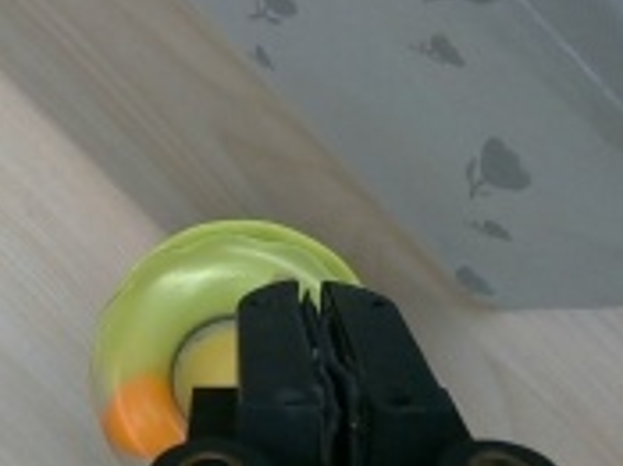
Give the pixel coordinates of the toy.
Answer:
(176, 329)

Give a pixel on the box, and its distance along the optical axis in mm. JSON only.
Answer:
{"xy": [589, 101], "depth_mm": 193}

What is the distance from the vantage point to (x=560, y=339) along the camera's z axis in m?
0.36

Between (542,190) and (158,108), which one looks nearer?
(542,190)

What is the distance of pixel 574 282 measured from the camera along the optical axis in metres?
0.28

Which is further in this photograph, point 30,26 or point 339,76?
point 30,26

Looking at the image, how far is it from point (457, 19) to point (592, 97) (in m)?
0.04

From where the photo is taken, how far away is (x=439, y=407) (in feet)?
0.27

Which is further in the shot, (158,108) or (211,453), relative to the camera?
(158,108)

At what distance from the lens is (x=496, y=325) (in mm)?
360

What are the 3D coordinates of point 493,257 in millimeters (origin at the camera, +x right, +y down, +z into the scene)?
(69, 10, 305)

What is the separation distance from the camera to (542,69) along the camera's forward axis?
197 mm

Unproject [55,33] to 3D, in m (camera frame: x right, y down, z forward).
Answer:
(-0.113, -0.088, 0.339)

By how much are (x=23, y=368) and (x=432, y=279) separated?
0.609 feet

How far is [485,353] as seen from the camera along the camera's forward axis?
14.06 inches

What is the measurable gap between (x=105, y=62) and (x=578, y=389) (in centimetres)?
26.1

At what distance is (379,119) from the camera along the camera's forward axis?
0.28 metres

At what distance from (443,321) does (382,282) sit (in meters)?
0.03

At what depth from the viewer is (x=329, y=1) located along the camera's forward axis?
24.9 centimetres
